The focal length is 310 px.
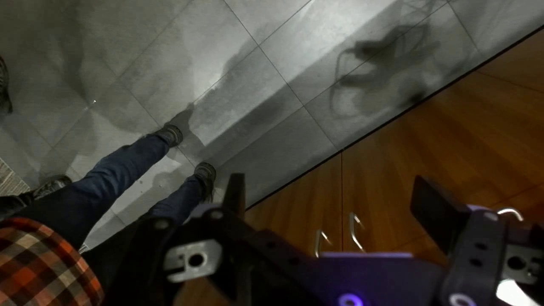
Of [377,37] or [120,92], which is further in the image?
[120,92]

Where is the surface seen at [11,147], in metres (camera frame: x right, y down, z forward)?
(-1.475, -0.032, 1.766)

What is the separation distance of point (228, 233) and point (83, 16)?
5.487 feet

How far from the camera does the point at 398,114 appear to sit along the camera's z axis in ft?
4.175

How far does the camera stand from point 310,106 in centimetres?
135.5

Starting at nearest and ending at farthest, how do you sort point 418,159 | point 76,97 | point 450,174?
point 450,174 < point 418,159 < point 76,97

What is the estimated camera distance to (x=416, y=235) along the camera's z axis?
1.907 ft

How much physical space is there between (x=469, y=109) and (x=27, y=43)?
6.197 feet

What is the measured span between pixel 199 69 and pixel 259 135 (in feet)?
1.308

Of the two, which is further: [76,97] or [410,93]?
[76,97]

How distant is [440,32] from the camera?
115.1cm

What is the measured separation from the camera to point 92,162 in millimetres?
1704

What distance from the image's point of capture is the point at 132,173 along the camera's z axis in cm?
122.6

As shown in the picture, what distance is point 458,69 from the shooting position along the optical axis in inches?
46.19

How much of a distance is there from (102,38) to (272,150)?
928 mm

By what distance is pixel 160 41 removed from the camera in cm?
137.6

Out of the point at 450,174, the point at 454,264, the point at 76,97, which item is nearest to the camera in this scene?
the point at 454,264

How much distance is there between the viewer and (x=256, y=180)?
1.545 metres

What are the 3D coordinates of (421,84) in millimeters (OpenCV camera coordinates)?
(584, -267, 1219)

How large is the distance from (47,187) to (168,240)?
2036 mm

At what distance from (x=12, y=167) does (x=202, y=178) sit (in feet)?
4.006

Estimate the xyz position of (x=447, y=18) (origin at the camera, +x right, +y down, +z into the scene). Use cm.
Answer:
(63.6, -48.7, 113.2)

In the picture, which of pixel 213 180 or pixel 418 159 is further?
pixel 213 180
